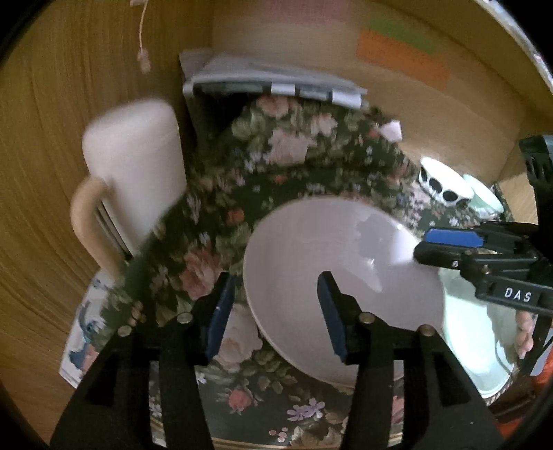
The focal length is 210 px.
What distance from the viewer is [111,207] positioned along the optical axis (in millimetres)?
124

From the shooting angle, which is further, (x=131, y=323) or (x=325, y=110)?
(x=325, y=110)

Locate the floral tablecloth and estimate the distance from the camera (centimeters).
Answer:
(214, 221), 22.6 centimeters

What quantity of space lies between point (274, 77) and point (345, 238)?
0.186m

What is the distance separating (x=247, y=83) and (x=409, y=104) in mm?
329

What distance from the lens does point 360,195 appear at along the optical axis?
0.956ft

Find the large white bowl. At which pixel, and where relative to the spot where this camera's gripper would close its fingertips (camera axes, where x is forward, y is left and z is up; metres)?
(311, 245), offset (0.046, -0.030, 0.016)

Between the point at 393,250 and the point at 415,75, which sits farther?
the point at 415,75

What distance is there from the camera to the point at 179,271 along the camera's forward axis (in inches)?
6.72

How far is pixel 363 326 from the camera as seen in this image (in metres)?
0.069

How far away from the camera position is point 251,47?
27.8 centimetres

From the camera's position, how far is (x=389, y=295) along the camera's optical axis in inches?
6.14

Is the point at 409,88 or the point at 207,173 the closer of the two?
the point at 207,173

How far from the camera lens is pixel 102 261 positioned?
0.357ft

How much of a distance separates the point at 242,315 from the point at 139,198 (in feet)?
0.388

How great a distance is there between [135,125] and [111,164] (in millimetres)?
30

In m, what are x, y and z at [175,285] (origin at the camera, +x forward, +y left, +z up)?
(0.166, 0.088, -0.055)

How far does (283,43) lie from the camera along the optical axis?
270 mm

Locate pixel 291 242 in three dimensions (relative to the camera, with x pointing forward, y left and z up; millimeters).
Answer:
(169, -13, -16)
